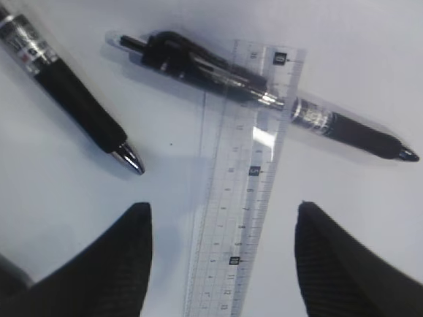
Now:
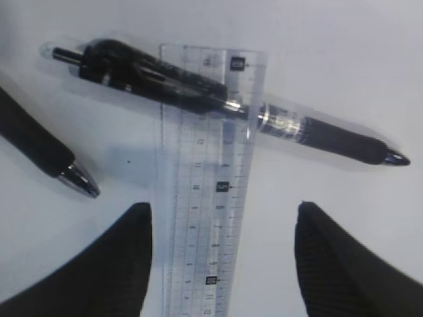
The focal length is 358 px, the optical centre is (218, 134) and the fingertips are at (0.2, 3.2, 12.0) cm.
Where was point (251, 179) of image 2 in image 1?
[280, 166]
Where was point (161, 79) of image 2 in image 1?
[211, 69]
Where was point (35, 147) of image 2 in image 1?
[95, 124]
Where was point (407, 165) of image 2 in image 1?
[416, 161]
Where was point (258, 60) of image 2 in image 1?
[297, 56]
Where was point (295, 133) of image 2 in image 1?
[322, 125]
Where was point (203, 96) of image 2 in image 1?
[245, 87]
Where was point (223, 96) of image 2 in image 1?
[262, 88]
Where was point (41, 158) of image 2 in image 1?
[99, 134]
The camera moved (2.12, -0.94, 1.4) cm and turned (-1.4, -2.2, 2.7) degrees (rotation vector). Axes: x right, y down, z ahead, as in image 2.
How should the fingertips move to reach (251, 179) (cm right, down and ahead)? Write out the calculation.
Match in image 1: (280, 166)
Lens distortion: small
Without the rotation = (280, 166) rotated by (1.4, 2.2, -2.7) degrees = (295, 154)
Shift in x = 295 - 251 = 44 px
Pixels from centre = 295 - 218 = 77 px
Depth = (focal length * move right - pixels from centre * move ahead) / shift = (358 * 2.12 - 77 * 1.4) / 44 = (758.96 - 107.8) / 44 = 651.16 / 44 = 14.8 cm
Right of the camera = (x - centre x) * depth / focal length = (251 - 218) * 14.8 / 358 = 1.4 cm
Down from the camera = (y - centre y) * depth / focal length = (179 - 134) * 14.8 / 358 = 1.9 cm
Offset = (right, down, depth) - fingertips = (1.4, 1.9, 14.8) - (0.2, 3.2, 12.0) = (1.2, -1.3, 2.8) cm
Would closing now pinch that exact spot? no
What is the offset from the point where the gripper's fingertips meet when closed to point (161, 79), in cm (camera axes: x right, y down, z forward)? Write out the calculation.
Match in image 1: (211, 69)
Lens distortion: small
Without the rotation = (211, 69) rotated by (1.4, 2.2, -2.7) degrees = (221, 60)
Shift in x = 221 - 161 = 60 px
Pixels from centre = 221 - 218 = 3 px
Depth = (focal length * move right - pixels from centre * move ahead) / shift = (358 * 2.12 - 3 * 1.4) / 60 = (758.96 - 4.2) / 60 = 754.76 / 60 = 12.6 cm
Right of the camera = (x - centre x) * depth / focal length = (161 - 218) * 12.6 / 358 = -2.0 cm
Down from the camera = (y - centre y) * depth / focal length = (79 - 134) * 12.6 / 358 = -1.9 cm
Offset = (right, down, depth) - fingertips = (-2.0, -1.9, 12.6) - (0.2, 3.2, 12.0) = (-2.2, -5.1, 0.6) cm
Would closing now pinch that exact spot? no
